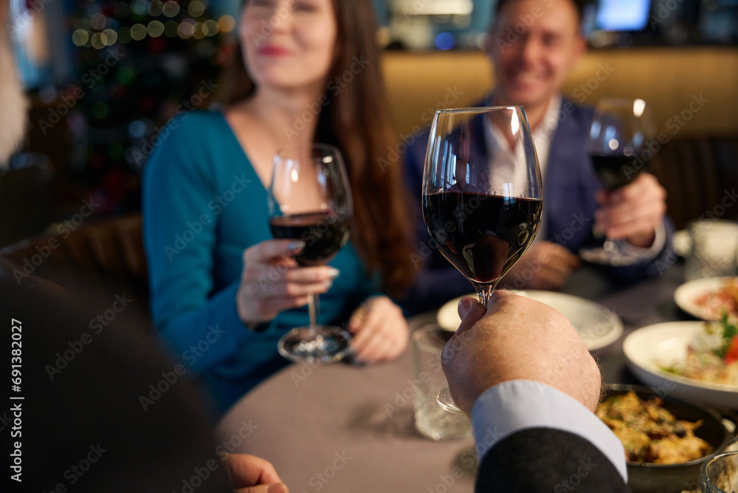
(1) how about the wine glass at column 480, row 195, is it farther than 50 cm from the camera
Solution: Yes
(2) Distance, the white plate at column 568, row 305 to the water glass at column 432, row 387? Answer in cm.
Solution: ~37.1 cm
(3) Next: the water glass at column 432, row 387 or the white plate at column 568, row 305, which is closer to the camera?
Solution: The water glass
